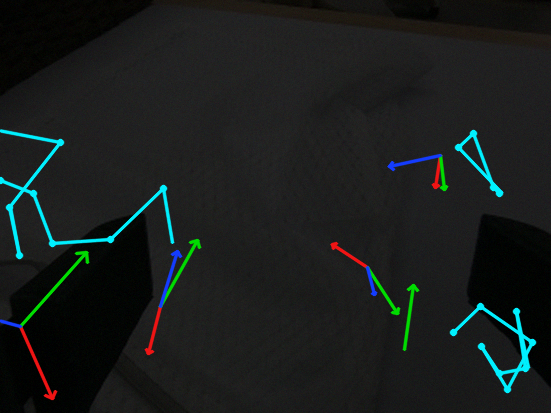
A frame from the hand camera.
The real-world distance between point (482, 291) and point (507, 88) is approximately 10.2 inches.
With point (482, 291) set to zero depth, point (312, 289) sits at 3.1 inches.
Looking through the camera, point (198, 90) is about 11.6 inches away.
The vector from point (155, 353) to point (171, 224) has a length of 2.7 inches.
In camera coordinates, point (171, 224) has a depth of 7.8 inches.
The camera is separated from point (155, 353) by 6.2 inches.
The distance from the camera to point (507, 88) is 11.3 inches.
